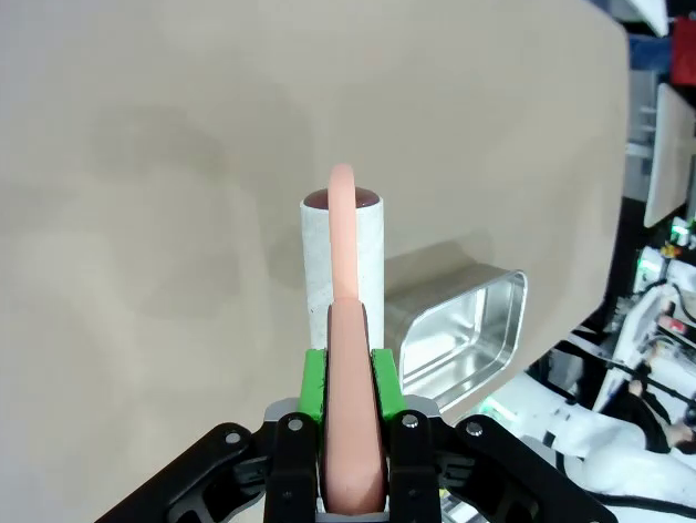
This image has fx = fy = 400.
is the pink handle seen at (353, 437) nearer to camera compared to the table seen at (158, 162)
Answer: yep
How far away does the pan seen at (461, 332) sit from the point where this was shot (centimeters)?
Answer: 45.5 cm
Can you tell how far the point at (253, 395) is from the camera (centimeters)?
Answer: 31.2 cm
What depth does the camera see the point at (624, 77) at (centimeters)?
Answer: 59.2 cm
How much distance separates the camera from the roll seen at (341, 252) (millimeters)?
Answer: 159 mm
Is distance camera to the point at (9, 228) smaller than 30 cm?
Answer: yep
